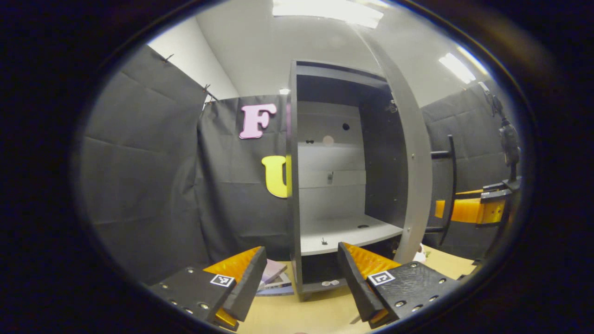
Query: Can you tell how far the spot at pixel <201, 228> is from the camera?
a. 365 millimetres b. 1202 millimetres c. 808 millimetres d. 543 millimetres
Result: c
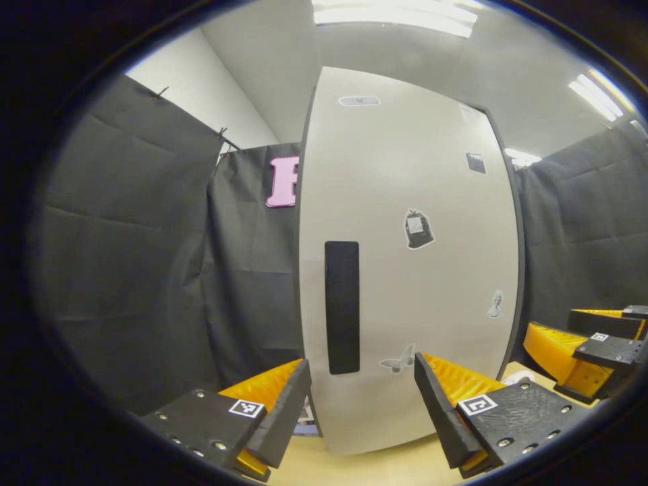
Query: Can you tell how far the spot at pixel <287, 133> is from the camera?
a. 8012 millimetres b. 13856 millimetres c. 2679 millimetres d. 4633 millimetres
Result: c
